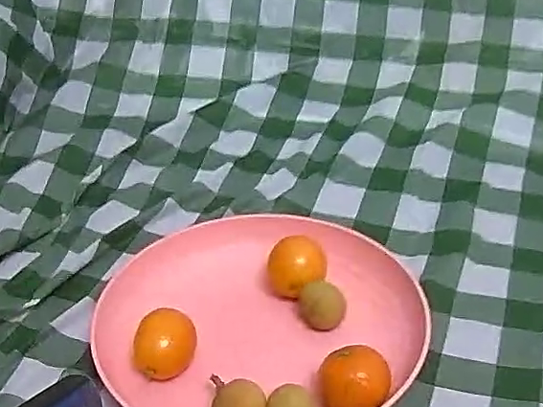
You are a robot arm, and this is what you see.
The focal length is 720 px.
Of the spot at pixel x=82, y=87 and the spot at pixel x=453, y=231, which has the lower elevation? spot at pixel x=453, y=231
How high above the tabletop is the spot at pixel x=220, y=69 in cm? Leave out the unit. 1.9
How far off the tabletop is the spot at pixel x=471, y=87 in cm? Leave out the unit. 2.6
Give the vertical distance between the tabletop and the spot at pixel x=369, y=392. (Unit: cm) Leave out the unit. 2.3
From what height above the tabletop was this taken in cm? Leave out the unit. 31.7
